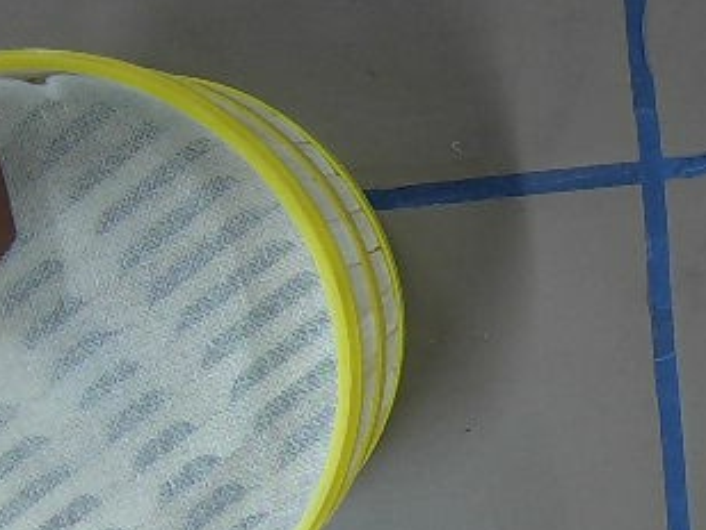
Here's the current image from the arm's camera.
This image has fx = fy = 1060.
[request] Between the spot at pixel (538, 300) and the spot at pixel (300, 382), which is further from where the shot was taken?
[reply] the spot at pixel (538, 300)
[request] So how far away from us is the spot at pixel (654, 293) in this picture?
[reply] around 469 mm
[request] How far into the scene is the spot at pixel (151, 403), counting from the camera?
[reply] around 429 mm
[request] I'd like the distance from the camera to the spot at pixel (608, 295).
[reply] around 473 mm
